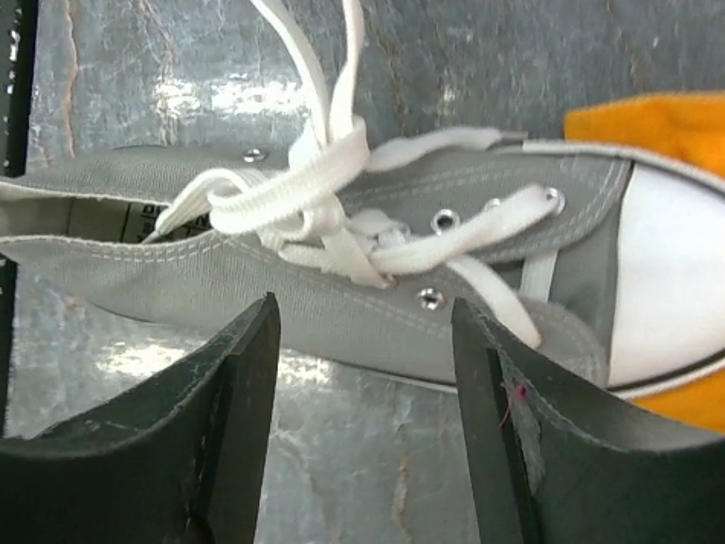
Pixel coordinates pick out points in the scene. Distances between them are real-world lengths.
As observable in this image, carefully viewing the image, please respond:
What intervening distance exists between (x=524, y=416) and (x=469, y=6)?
189mm

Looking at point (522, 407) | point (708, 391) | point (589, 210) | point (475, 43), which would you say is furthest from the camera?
point (475, 43)

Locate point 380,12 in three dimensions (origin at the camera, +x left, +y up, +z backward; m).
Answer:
(-0.007, 0.103, -0.231)

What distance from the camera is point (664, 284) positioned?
180mm

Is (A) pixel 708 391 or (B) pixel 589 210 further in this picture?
(A) pixel 708 391

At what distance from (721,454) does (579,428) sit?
3.5 centimetres

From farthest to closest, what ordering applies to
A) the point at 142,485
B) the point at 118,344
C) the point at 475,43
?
the point at 118,344
the point at 475,43
the point at 142,485

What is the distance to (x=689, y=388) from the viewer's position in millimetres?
209

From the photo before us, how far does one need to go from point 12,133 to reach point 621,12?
0.832 ft

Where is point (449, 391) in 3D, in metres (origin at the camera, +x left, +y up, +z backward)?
(-0.031, -0.042, -0.215)

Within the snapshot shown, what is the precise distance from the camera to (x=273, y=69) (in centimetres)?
23.7

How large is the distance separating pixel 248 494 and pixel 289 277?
82 mm

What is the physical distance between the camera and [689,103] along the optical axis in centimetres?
20.7

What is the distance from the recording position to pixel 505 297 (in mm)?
173

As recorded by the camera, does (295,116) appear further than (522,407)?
Yes

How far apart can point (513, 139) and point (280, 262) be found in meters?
0.098

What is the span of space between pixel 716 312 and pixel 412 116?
125 mm

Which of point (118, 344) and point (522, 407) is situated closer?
point (522, 407)

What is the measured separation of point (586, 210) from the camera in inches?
6.97

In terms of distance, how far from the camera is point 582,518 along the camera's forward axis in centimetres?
6.2

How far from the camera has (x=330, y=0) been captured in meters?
0.233

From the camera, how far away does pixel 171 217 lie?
0.182 meters

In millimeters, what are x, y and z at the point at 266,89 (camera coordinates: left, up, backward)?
(39, 74, -237)
